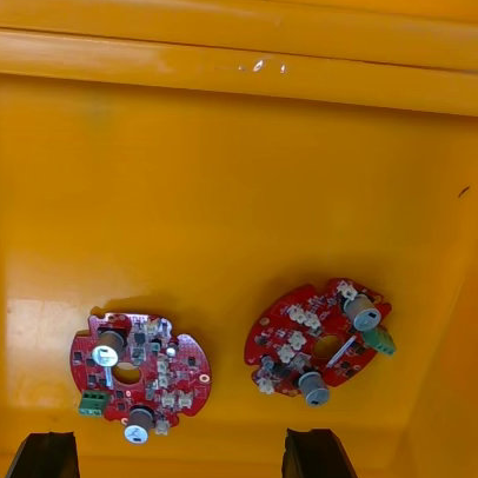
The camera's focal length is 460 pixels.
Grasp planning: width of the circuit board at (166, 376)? My estimate is 9.1 centimetres.
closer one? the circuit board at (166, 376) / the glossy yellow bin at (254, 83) The glossy yellow bin is in front.
